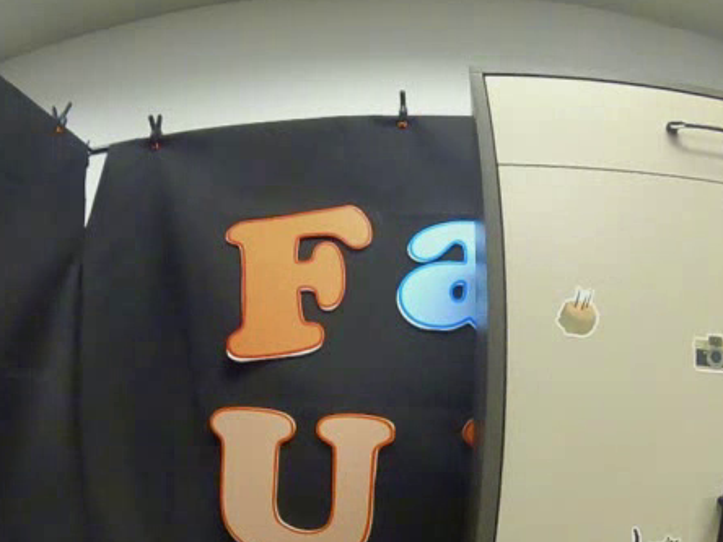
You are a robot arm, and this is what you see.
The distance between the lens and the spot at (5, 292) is 71.0 cm.
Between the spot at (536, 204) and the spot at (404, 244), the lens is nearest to the spot at (536, 204).
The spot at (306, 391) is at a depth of 88.1 cm.
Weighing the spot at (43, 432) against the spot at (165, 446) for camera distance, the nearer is the spot at (43, 432).
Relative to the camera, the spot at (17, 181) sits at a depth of 79.1 cm.
